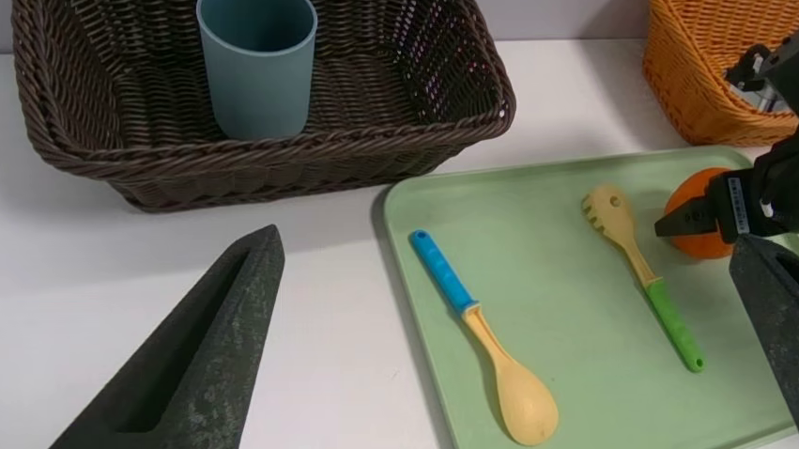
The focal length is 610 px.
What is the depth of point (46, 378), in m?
0.358
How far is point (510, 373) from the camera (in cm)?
41.8
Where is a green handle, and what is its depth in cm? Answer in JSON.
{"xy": [667, 311], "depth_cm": 48.2}
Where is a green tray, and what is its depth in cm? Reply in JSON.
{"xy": [658, 419], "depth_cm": 44.1}
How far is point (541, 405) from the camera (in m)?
0.415
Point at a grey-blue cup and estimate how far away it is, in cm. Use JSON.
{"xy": [257, 15], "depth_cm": 41.2}
